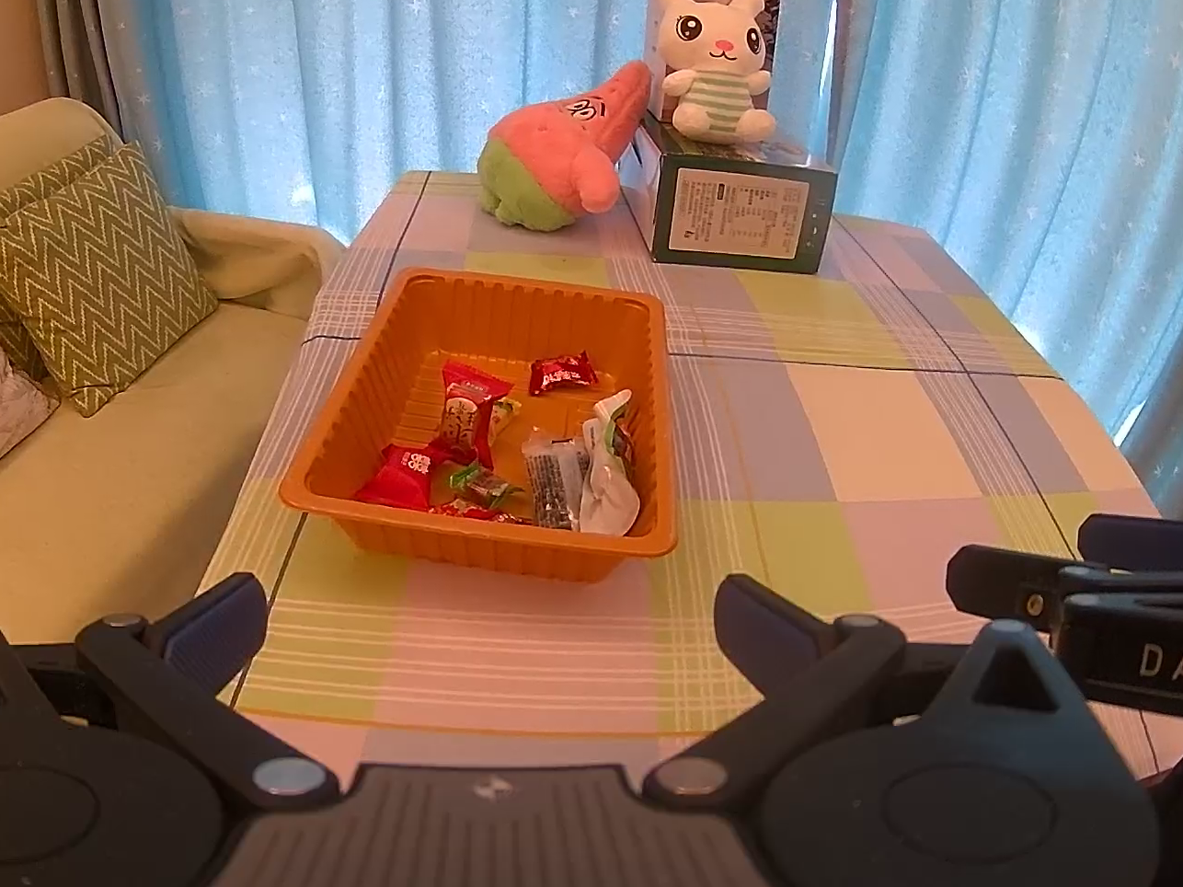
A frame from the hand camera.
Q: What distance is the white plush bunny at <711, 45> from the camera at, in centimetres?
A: 61.6
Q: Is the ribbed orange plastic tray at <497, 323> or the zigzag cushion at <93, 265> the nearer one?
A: ribbed orange plastic tray
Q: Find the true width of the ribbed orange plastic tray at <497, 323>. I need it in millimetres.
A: 214
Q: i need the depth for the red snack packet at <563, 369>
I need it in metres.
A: 0.545
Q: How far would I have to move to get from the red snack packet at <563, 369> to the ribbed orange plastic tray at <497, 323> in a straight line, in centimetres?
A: 6.8
